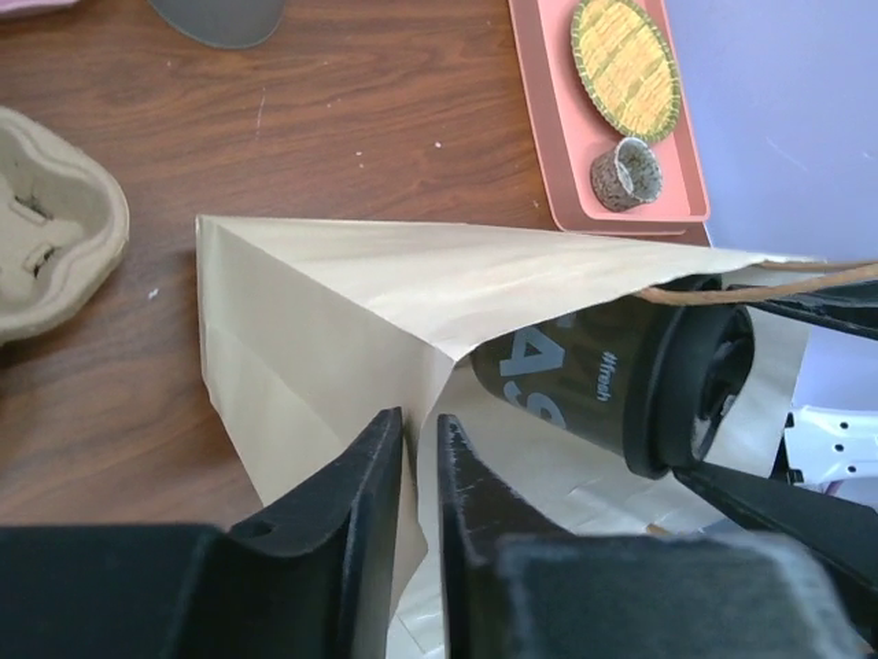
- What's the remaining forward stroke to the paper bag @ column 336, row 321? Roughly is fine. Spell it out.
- three centimetres
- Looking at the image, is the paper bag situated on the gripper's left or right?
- left
